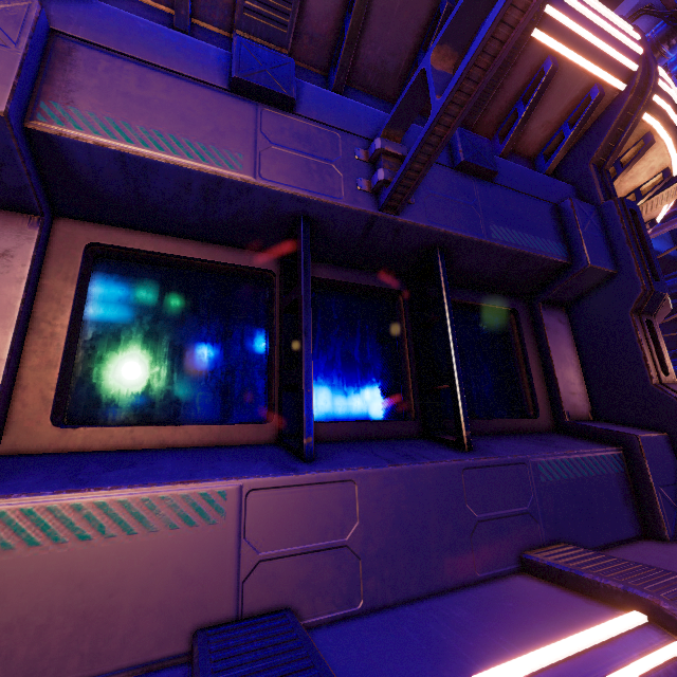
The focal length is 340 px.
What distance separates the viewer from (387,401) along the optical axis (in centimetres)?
284

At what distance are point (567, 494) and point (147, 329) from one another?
311 cm

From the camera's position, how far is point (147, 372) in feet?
7.19

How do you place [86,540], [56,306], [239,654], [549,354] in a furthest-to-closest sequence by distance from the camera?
1. [549,354]
2. [56,306]
3. [86,540]
4. [239,654]

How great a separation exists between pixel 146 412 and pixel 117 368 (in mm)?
327

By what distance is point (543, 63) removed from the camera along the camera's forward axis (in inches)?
120

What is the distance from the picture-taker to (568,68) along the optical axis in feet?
10.2

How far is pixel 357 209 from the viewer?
2.36 m

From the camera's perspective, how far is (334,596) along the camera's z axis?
1605mm

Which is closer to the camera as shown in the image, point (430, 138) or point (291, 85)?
point (430, 138)

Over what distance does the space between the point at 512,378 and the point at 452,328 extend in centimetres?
140

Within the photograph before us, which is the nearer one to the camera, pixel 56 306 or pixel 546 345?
pixel 56 306

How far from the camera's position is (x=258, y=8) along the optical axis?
2.39 meters

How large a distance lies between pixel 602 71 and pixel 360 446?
4082 millimetres

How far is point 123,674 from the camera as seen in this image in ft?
4.10

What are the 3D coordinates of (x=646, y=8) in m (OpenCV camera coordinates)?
(7.26, -7.76, 7.97)

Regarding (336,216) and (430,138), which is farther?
(336,216)

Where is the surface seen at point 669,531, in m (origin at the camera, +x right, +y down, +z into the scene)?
(2.43, 1.42, 2.49)

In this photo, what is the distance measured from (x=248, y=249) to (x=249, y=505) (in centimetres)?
174

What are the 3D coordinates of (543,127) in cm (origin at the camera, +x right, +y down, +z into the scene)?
(214, -220, 353)

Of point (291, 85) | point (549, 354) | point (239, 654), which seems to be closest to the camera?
point (239, 654)

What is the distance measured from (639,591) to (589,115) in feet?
13.1

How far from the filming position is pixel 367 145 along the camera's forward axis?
2.58 meters
